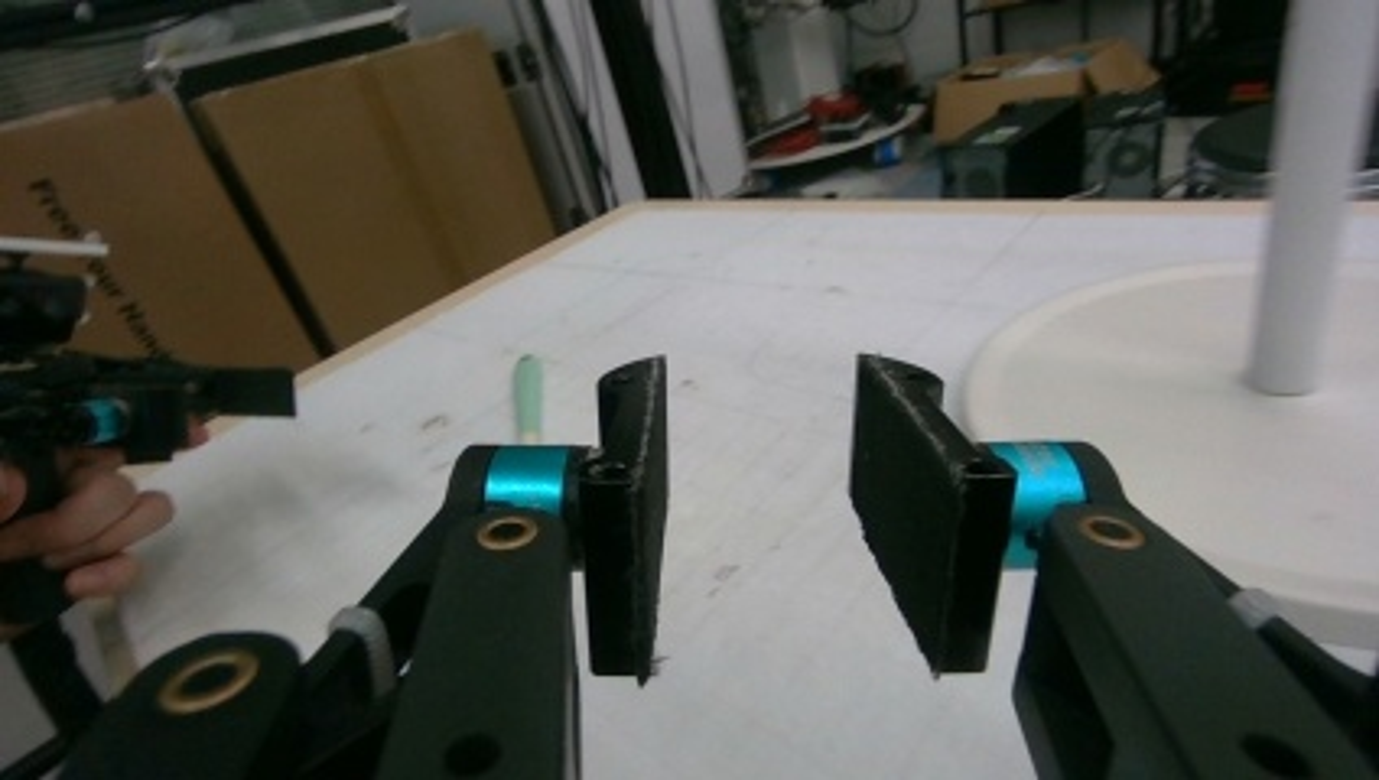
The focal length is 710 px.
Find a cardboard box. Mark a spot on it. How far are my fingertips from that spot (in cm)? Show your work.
Where the fingertips would meet: at (745, 429), depth ≈ 11.2 cm
Cardboard box: at (372, 151), depth ≈ 181.2 cm
Forward = object depth − fingertip depth = 181.2 − 11.2 = 170.0 cm
Right of the fingertips ≈ -82.7 cm
Down from the fingertips ≈ -61.7 cm
Total distance = √(forward² + right² + down²) = √(170.0² + (-82.7)² + (-61.7)²) = 198.9 cm
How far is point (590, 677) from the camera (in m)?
0.23
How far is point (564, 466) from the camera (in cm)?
7.9
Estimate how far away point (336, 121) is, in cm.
175.1
